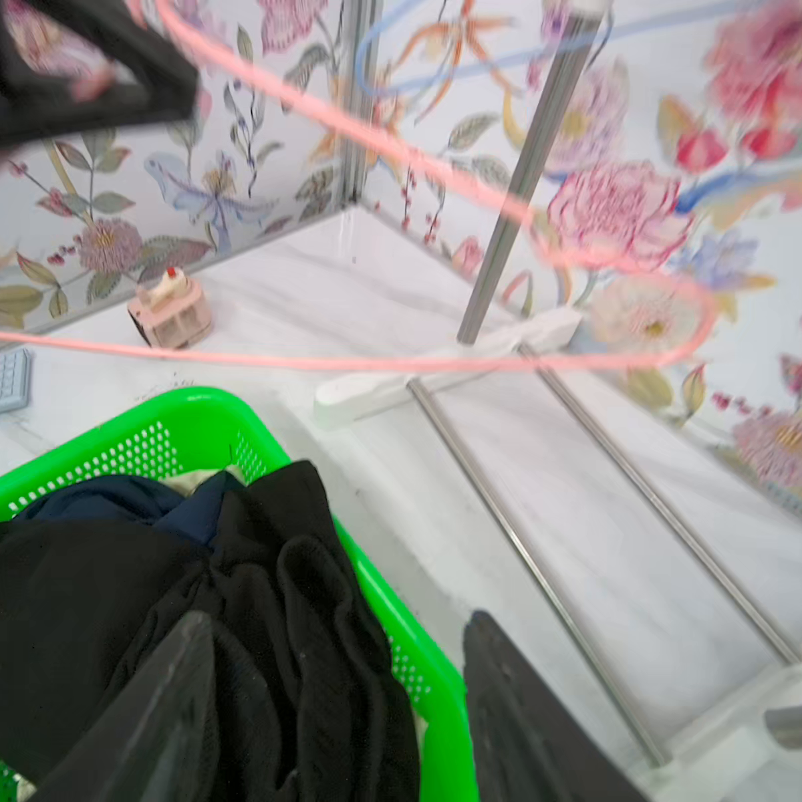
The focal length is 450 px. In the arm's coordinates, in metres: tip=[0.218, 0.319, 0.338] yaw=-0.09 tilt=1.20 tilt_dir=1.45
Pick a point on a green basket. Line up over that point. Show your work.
Green basket: at (98, 445)
Spot straight below the gripper: (314, 741)
Error right in the picture ~ -0.189 m
Error up in the picture ~ 0.194 m
Picture right, in the arm's axes = (cos(yaw), sin(yaw)) = (cos(-0.09), sin(-0.09)) = (0.996, -0.090)
Picture up, in the arm's axes = (-sin(yaw), cos(yaw)) = (0.090, 0.996)
Move = error right * picture right + error up * picture up = -0.189 * (0.996, -0.090) + 0.194 * (0.090, 0.996) = (-0.171, 0.210) m
Goal = tip + move = (0.218, 0.319) + (-0.171, 0.210) = (0.047, 0.529) m
Length of the move = sqrt((-0.171)**2 + 0.210**2) = 0.271 m
Lined up before moving (within 0.02 m)? 0.271 >= 0.02, so no
